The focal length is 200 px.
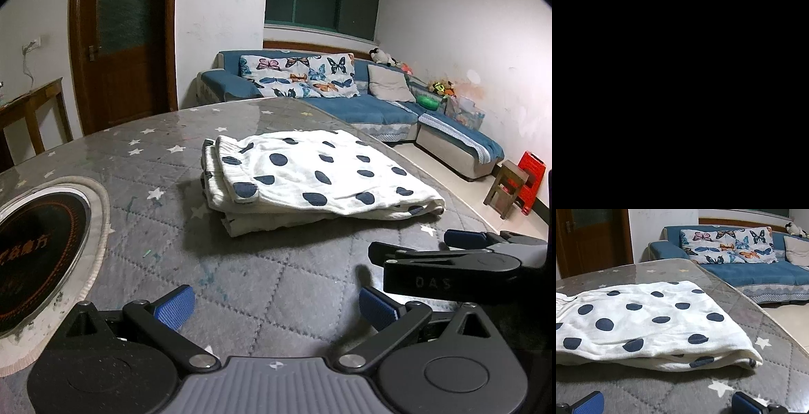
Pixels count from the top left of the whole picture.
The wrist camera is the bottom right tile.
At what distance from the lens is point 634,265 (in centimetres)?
56.8

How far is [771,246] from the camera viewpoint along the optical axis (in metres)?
2.200

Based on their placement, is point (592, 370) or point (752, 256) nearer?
point (592, 370)

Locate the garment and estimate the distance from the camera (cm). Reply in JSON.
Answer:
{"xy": [636, 326], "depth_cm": 20.7}

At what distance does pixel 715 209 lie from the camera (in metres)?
2.465

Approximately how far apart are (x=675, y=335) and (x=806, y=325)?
1783 millimetres

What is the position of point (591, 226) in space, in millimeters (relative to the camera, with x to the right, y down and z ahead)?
(-1041, -1060, 2034)

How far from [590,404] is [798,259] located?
2.771m

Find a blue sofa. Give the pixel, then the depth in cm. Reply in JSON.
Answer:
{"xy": [761, 273], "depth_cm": 168.9}

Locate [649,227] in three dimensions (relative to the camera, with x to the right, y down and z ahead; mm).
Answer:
(-347, -942, 2029)

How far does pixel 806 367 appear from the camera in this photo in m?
0.185

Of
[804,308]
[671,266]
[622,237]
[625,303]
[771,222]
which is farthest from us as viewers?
[771,222]

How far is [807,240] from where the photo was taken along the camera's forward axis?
238.2cm

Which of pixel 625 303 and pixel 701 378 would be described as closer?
pixel 701 378

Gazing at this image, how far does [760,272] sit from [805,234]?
5.181 ft

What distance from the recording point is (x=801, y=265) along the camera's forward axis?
7.128 feet

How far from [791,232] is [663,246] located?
2038mm

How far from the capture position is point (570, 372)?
179 millimetres

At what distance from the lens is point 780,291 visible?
1.735 m
